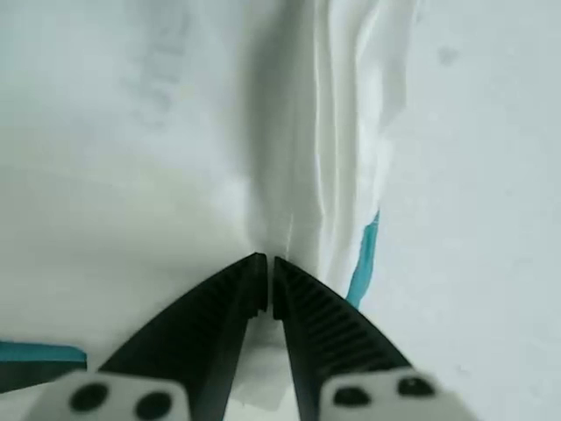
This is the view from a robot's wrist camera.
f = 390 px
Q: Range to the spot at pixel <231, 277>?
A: 118 mm
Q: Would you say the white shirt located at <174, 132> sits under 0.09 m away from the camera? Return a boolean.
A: false
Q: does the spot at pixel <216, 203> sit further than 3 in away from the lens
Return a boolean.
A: true
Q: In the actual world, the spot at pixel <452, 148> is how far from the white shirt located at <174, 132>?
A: 135 mm
